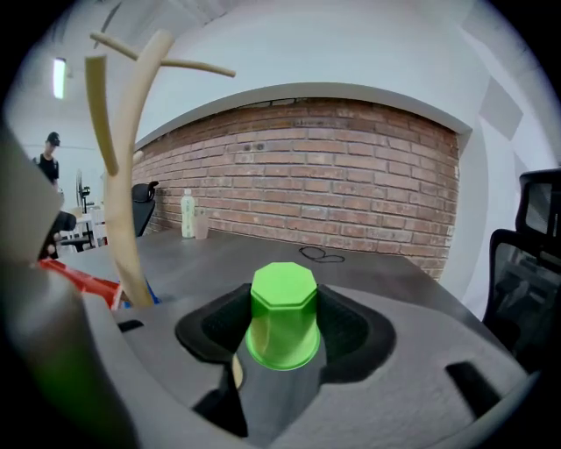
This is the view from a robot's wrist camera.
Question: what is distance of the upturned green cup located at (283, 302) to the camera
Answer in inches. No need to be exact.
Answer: 3

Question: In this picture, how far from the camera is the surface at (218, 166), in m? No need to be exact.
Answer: 0.67

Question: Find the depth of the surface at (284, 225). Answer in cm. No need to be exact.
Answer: 61

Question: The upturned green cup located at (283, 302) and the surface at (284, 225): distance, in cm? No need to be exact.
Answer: 53

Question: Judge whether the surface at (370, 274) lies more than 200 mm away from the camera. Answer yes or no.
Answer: yes

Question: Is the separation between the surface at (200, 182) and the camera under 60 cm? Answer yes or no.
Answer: no

